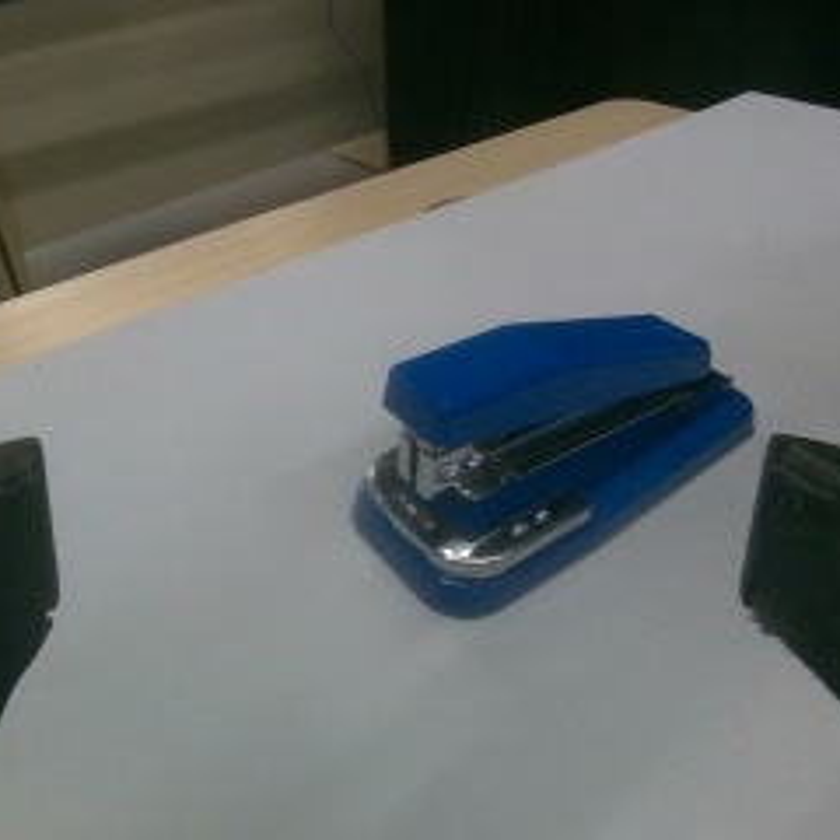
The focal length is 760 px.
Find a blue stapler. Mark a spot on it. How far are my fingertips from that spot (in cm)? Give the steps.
Where the fingertips would meet: at (388, 463), depth ≈ 11.2 cm
Blue stapler: at (568, 414), depth ≈ 20.5 cm
Forward = object depth − fingertip depth = 20.5 − 11.2 = 9.3 cm
Right of the fingertips ≈ 5.8 cm
Down from the fingertips ≈ -0.8 cm
Straight-line distance = √(forward² + right² + down²) = √(9.3² + 5.8² + (-0.8)²) = 11.0 cm
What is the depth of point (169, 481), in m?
0.250
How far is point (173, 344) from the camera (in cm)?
31.5
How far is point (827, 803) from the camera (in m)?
0.157
